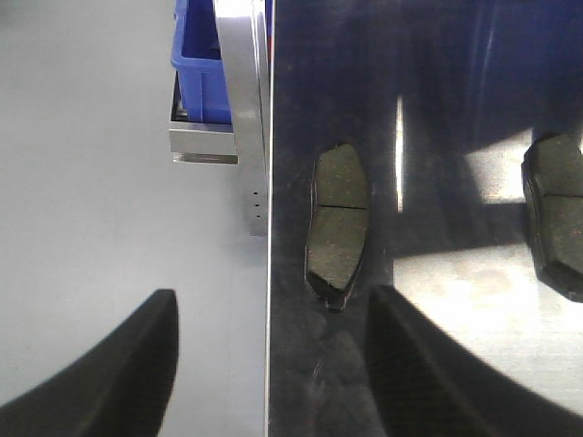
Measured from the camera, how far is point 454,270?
28.5 cm

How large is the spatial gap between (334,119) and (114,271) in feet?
3.081

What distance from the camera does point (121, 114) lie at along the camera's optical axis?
1337mm

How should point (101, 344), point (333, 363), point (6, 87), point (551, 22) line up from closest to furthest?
point (101, 344), point (333, 363), point (551, 22), point (6, 87)

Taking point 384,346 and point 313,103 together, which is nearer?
point 384,346

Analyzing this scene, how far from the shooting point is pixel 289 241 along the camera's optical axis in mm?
293

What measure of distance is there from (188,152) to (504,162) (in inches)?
26.54

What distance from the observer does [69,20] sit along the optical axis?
4.906ft

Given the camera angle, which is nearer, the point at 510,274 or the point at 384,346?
the point at 384,346

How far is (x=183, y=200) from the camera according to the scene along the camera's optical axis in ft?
4.023

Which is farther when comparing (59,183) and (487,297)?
(59,183)

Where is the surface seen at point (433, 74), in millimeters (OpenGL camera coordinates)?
(107, 109, -360)

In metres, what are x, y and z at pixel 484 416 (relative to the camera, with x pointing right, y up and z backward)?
(0.026, -0.027, -0.068)

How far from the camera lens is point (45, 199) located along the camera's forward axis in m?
1.228

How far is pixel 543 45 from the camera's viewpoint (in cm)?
37.5

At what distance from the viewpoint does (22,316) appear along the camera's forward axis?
1.083 meters

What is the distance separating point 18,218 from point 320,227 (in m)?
1.166

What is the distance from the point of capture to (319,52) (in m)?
0.372

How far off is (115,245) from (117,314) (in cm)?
17.7

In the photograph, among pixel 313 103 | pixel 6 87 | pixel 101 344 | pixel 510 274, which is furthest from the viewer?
pixel 6 87

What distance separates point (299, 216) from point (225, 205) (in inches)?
37.21

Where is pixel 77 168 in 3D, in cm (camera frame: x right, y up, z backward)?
(-57.5, 13.4, -125.9)

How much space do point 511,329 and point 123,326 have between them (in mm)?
235
